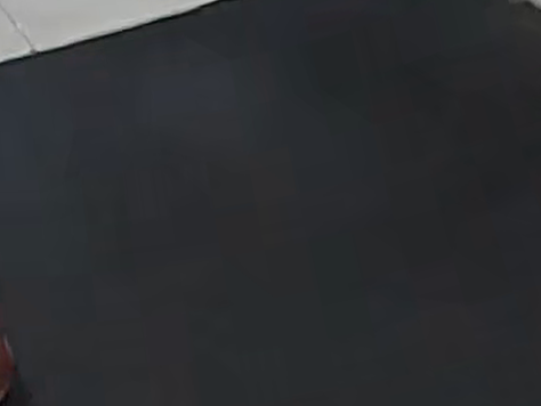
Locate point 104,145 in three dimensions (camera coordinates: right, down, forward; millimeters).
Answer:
(-276, -95, 1445)

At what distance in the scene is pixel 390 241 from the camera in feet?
4.68

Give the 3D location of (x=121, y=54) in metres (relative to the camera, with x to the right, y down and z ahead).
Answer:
(-0.243, -0.243, 1.411)

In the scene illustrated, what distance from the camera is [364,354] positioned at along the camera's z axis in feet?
4.59

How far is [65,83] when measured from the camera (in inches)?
54.33

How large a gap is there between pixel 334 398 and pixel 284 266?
0.27 m

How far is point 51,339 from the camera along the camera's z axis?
1.28m

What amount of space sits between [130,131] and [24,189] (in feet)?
0.70

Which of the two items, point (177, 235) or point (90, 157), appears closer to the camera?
point (90, 157)

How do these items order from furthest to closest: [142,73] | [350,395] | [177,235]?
[177,235] → [142,73] → [350,395]

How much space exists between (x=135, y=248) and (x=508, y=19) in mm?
739

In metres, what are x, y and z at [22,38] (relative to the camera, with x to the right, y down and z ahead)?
(-0.469, -0.310, 1.608)

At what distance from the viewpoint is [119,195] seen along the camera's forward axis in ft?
4.88

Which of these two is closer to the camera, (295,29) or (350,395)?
(350,395)

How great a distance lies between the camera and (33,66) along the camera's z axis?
135.4 centimetres

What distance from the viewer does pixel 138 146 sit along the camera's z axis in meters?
1.46

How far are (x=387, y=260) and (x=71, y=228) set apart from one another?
53.1cm

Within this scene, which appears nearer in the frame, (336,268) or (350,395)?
(350,395)

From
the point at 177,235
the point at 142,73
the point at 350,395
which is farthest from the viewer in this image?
the point at 177,235

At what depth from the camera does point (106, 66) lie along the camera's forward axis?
1392 mm

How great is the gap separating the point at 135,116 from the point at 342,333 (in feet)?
1.55

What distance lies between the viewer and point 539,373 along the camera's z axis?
1.27m

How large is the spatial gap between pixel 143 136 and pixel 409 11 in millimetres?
498
